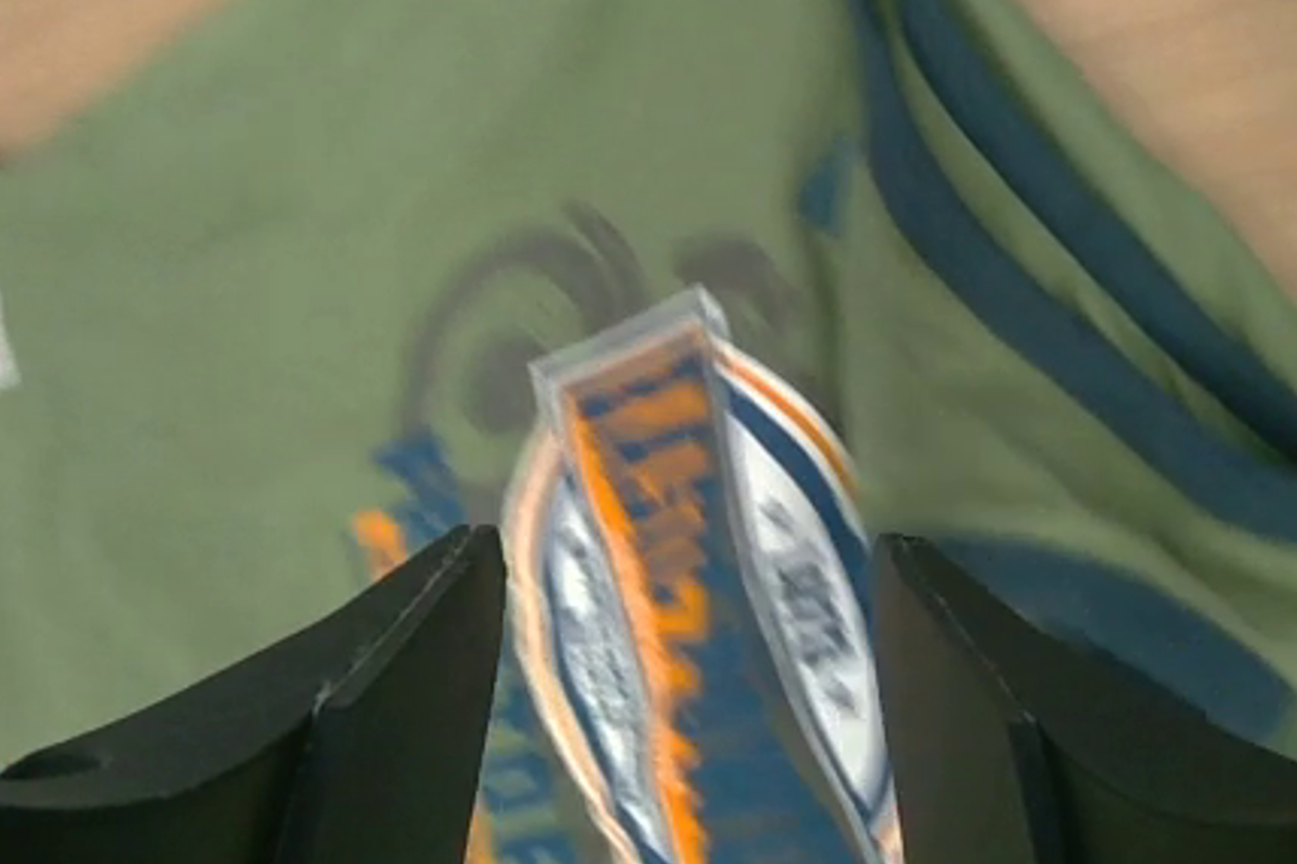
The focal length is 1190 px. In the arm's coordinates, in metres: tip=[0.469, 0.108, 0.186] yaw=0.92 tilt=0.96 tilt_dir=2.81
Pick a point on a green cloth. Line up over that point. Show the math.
Green cloth: at (653, 50)
Where the gripper would land: (969, 495)
Gap right in the picture ~ -0.089 m
Gap up in the picture ~ 0.125 m
Picture right, in the arm's axes = (cos(yaw), sin(yaw)) = (cos(0.92), sin(0.92)) = (0.606, 0.796)
Picture up, in the arm's axes = (-sin(yaw), cos(yaw)) = (-0.796, 0.606)
Move = gap right * picture right + gap up * picture up = -0.089 * (0.606, 0.796) + 0.125 * (-0.796, 0.606) = (-0.153, 0.005) m
New position = tip + move = (0.469, 0.108) + (-0.153, 0.005) = (0.316, 0.113) m
Distance to move = sqrt((-0.153)**2 + 0.005**2) = 0.153 m
Lined up already (within 0.02 m)? 0.153 >= 0.02, so no
